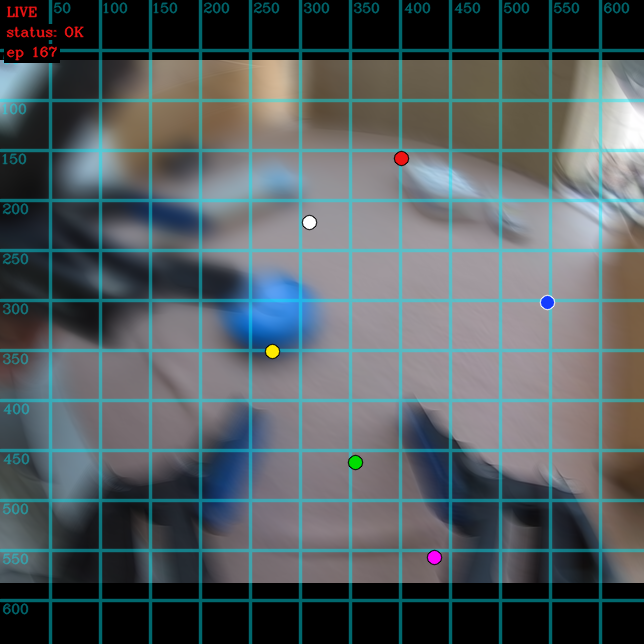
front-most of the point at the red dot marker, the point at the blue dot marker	point at the blue dot marker
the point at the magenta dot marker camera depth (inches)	3.1
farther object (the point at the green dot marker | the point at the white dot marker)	point at the white dot marker
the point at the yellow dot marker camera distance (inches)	5.8
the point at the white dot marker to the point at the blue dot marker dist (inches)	7.8
